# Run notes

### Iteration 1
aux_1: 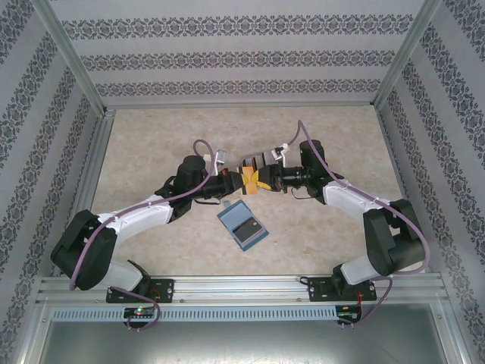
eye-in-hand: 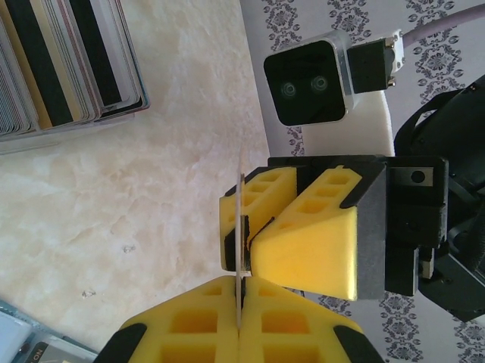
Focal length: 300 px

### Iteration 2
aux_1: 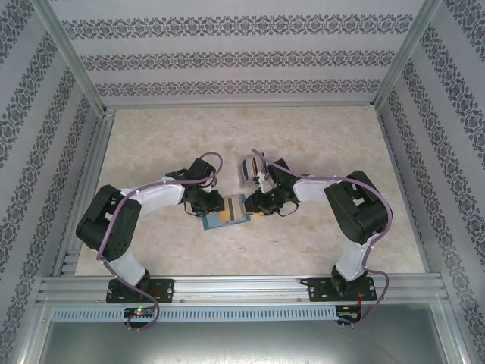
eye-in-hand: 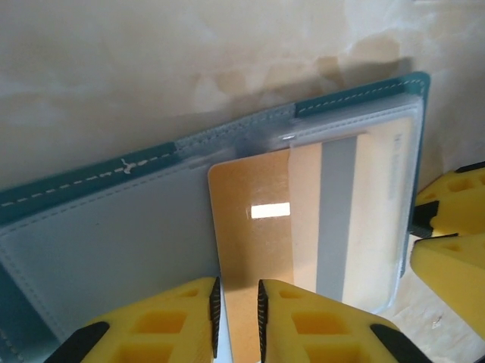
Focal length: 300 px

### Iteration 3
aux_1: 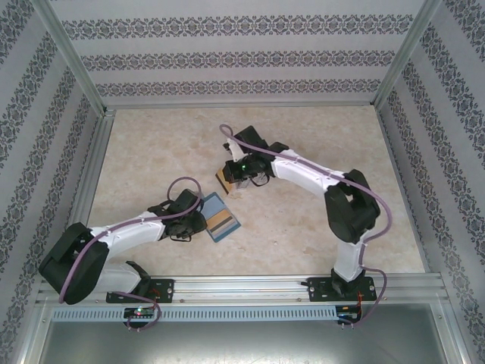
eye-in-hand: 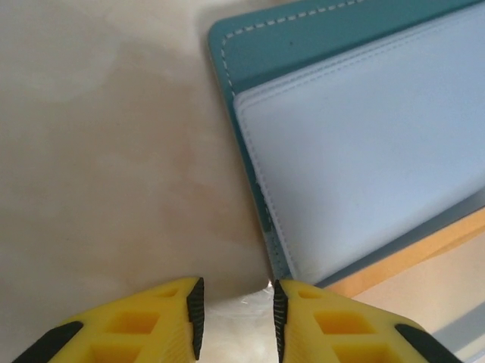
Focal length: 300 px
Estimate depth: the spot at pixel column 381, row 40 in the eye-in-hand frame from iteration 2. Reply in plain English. The depth of the spot at pixel column 381, row 40 in the eye-in-hand frame from iteration 2 is 4.2in.
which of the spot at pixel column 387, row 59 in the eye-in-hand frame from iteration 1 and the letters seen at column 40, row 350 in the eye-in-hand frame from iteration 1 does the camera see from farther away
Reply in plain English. When the spot at pixel column 387, row 59 in the eye-in-hand frame from iteration 1 and the letters seen at column 40, row 350 in the eye-in-hand frame from iteration 1 are compared by camera distance, the farther is the letters seen at column 40, row 350 in the eye-in-hand frame from iteration 1.
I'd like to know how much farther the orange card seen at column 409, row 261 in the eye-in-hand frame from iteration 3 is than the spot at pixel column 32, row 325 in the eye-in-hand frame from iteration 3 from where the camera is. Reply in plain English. The orange card seen at column 409, row 261 in the eye-in-hand frame from iteration 3 is farther from the camera than the spot at pixel column 32, row 325 in the eye-in-hand frame from iteration 3 by 1.2in.
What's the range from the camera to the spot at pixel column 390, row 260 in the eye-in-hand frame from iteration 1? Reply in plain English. The camera is separated from the spot at pixel column 390, row 260 in the eye-in-hand frame from iteration 1 by 5.7in.
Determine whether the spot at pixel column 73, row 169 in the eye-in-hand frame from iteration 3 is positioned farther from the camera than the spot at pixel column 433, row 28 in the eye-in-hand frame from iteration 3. nope
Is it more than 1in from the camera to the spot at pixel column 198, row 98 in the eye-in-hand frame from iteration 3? yep
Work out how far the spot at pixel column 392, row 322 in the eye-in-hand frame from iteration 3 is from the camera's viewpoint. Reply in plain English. The spot at pixel column 392, row 322 in the eye-in-hand frame from iteration 3 appears at a camera distance of 2.5in.
